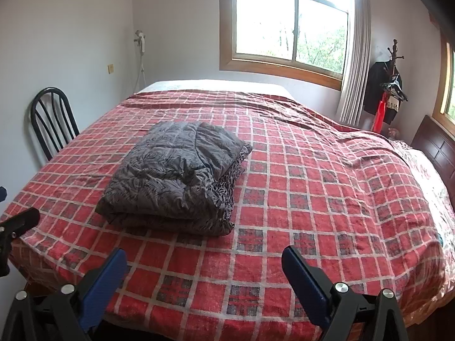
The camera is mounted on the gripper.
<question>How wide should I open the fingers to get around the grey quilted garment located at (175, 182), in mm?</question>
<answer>201 mm</answer>
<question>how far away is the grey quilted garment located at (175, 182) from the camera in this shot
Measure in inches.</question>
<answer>10.7 in</answer>
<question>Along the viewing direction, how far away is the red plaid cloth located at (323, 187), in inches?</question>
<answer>15.1 in</answer>
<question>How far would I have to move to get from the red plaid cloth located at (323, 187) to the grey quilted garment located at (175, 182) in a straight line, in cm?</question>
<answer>33.5 cm</answer>
